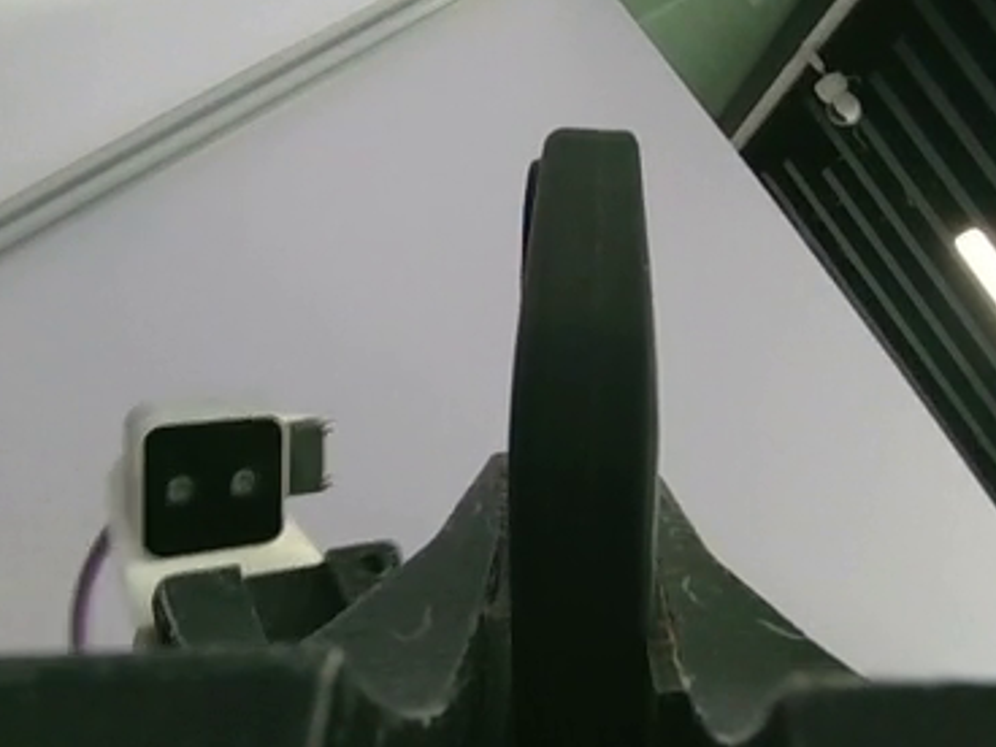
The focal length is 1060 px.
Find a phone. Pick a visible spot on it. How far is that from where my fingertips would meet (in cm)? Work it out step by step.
Where the fingertips would meet: at (588, 488), depth: about 14.9 cm
Phone: at (585, 396), depth: about 8.8 cm
Forward = object depth - fingertip depth = 8.8 - 14.9 = -6.1 cm
Right of the fingertips: about 0.1 cm
Down from the fingertips: about -1.6 cm
Total distance = sqrt(forward^2 + right^2 + down^2) = sqrt((-6.1)^2 + 0.1^2 + (-1.6)^2) = 6.3 cm
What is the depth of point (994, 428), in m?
2.85
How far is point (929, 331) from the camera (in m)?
2.87
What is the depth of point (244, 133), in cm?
92.4
